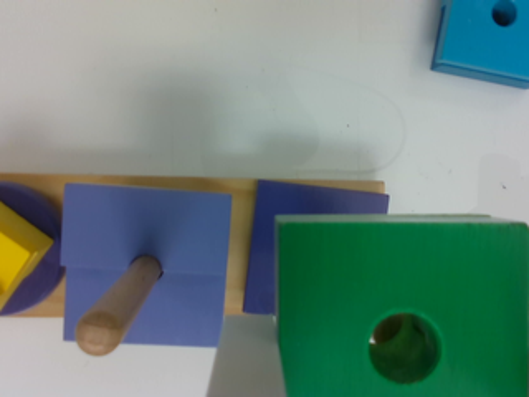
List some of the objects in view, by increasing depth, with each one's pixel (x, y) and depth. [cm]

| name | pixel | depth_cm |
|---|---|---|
| purple square block | [104, 229] | 23.7 |
| yellow block | [22, 245] | 25.6 |
| purple round disc | [33, 290] | 28.7 |
| purple square block | [273, 199] | 29.9 |
| wooden peg board | [242, 192] | 31.3 |
| blue block with hole | [488, 40] | 31.4 |

